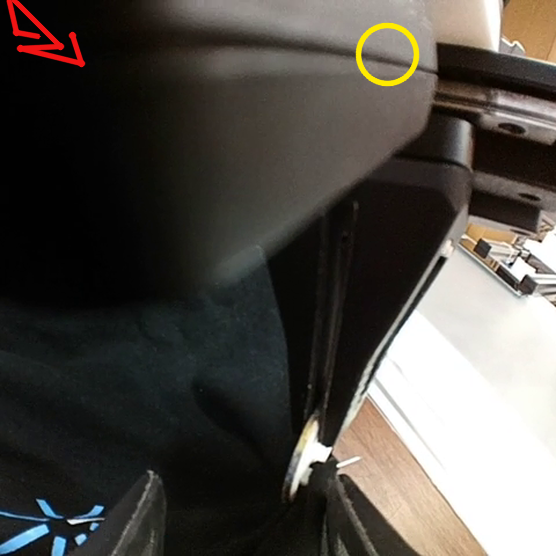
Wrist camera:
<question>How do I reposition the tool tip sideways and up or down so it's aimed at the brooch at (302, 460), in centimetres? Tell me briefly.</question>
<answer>The move is 1.5 centimetres right and 0.4 centimetres up.</answer>
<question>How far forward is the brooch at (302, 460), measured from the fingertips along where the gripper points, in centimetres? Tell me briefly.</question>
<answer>0.7 centimetres from the fingertips.</answer>
